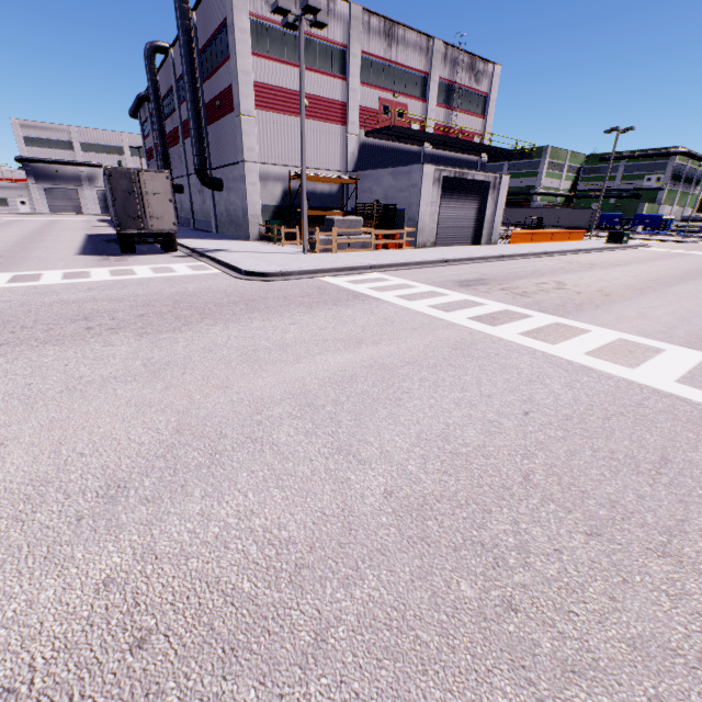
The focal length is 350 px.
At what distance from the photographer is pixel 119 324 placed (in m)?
7.73

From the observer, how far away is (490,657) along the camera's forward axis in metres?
2.12

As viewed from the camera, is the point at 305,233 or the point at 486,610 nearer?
the point at 486,610

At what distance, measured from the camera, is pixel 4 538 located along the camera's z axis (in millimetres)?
2773

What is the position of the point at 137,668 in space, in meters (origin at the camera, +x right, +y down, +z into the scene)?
(-1.23, 1.83, 2.02)

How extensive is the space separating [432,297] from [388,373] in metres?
5.94

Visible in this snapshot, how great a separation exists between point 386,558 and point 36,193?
89653 mm

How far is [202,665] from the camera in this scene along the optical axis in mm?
2045

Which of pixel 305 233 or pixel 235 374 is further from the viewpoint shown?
pixel 305 233

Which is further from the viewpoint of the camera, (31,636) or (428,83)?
(428,83)

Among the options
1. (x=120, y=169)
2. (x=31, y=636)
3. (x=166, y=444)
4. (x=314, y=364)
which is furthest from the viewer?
(x=120, y=169)

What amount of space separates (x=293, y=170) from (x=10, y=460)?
2518cm

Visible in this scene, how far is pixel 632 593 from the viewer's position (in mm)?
2508

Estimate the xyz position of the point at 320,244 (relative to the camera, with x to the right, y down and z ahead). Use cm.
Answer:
(-162, -575, 1886)

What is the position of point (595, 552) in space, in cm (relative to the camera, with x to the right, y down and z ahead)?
(195, 161, 281)

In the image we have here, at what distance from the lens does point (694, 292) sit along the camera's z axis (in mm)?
13156

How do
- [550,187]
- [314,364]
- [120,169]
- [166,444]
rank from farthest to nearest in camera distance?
1. [550,187]
2. [120,169]
3. [314,364]
4. [166,444]

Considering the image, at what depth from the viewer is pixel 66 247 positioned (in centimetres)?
2020

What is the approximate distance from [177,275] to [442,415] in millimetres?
12057

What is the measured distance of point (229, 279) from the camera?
506 inches

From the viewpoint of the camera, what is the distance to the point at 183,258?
1748 centimetres

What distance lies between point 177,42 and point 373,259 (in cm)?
2937

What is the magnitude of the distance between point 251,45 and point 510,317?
23.3 metres
